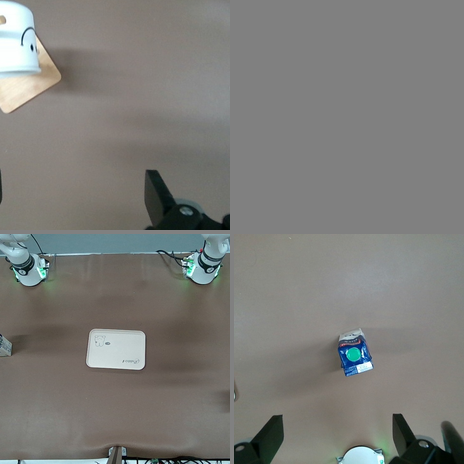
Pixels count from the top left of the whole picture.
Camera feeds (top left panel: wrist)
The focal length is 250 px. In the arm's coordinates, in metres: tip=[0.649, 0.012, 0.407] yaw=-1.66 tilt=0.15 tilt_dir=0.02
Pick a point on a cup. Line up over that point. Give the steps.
Cup: at (1, 40)
Going straight down, the gripper lands at: (87, 127)
Gap right in the picture ≈ -0.094 m
Gap up in the picture ≈ 0.131 m
Picture right, in the arm's axes = (cos(yaw), sin(yaw)) = (cos(-1.66), sin(-1.66)) = (-0.089, -0.996)
Picture up, in the arm's axes = (-sin(yaw), cos(yaw)) = (0.996, -0.089)
Move = gap right × picture right + gap up × picture up = -0.094 × (-0.089, -0.996) + 0.131 × (0.996, -0.089) = (0.139, 0.082) m
Goal = tip + move = (0.649, 0.012) + (0.139, 0.082) = (0.788, 0.094) m
Distance to move = √(0.139² + 0.082²) = 0.161 m
Lined up before moving (within 0.02 m)? 0.161 ≥ 0.02, so no
